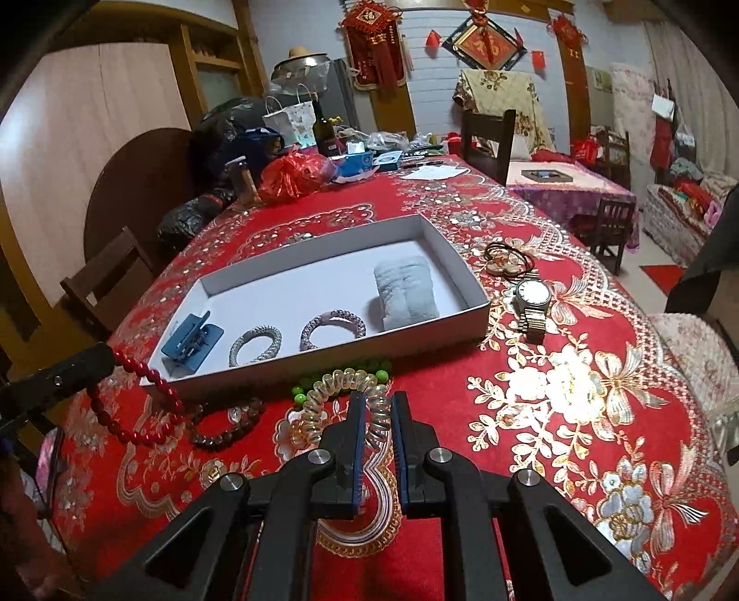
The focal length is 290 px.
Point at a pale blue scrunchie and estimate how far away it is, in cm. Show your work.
Position in the image: (407, 291)
Opposite edges: (379, 296), (433, 287)
Span in the image = √((433 − 379)² + (296 − 287)²) = 55 px
True span ≈ 4.7 cm
Distance = focal length × true span / span in the image = 290 × 4.7 / 55 = 24.8 cm
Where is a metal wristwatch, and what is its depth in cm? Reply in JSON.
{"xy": [534, 301], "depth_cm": 22.3}
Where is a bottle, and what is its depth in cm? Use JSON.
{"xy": [325, 127], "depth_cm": 83.6}
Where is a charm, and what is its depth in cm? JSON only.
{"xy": [508, 261], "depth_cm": 29.1}
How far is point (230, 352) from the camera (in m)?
0.263
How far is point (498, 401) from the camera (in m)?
0.178
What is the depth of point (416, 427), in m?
0.096
